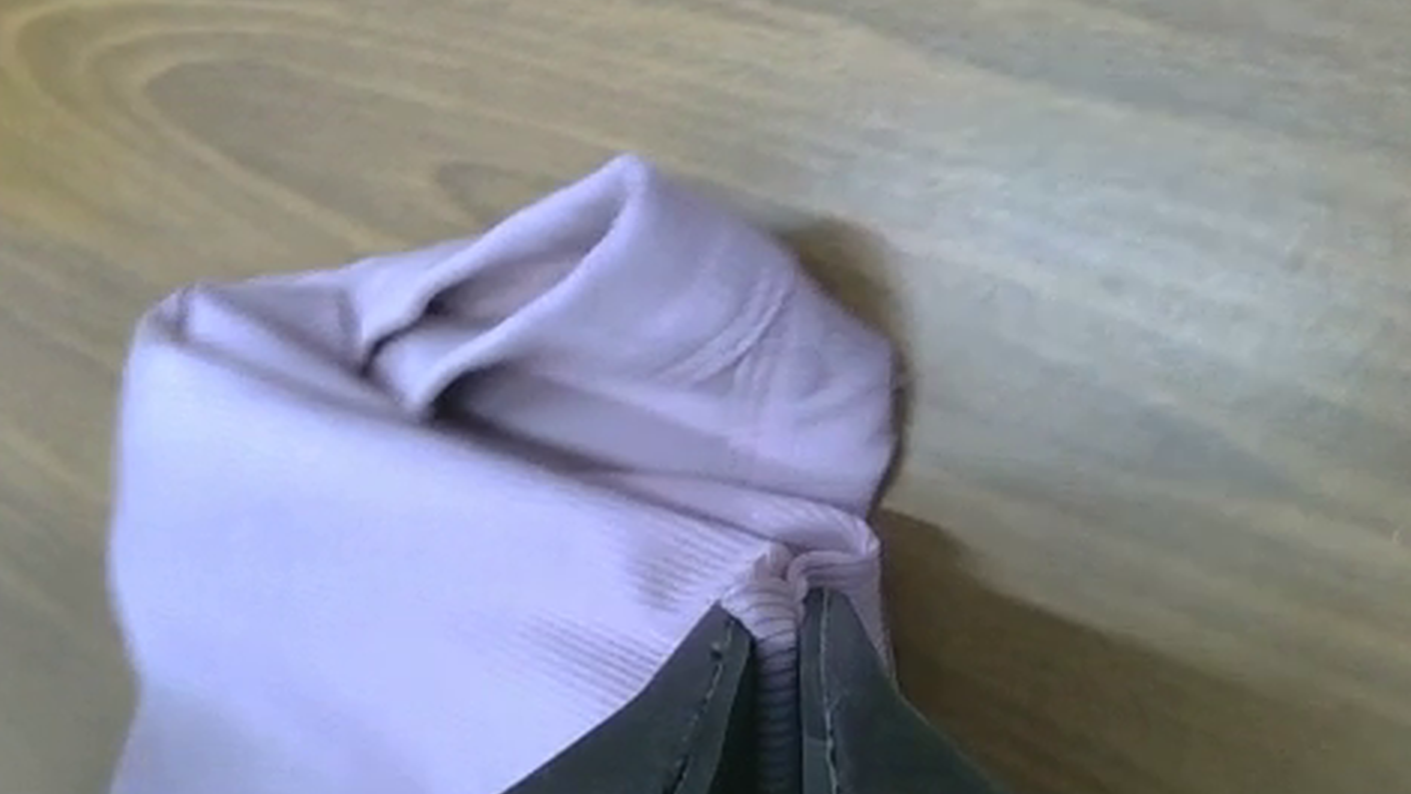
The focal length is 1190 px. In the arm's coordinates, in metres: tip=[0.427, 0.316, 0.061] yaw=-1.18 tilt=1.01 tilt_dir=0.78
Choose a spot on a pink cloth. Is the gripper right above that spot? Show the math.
Pink cloth: pixel (441, 489)
Where the gripper would land: (876, 607)
Gap right in the picture ≈ -0.054 m
Gap up in the picture ≈ 0.018 m
Picture right, in the arm's axes = (cos(yaw), sin(yaw)) = (cos(-1.18), sin(-1.18)) = (0.381, -0.925)
Picture up, in the arm's axes = (-sin(yaw), cos(yaw)) = (0.925, 0.381)
Move = gap right × picture right + gap up × picture up = -0.054 × (0.381, -0.925) + 0.018 × (0.925, 0.381) = (-0.004, 0.057) m
Goal = tip + move = (0.427, 0.316) + (-0.004, 0.057) = (0.423, 0.373) m
Distance to move = √((-0.004)² + 0.057²) = 0.057 m
Lined up (within 0.02 m)? 0.057 ≥ 0.02, so no
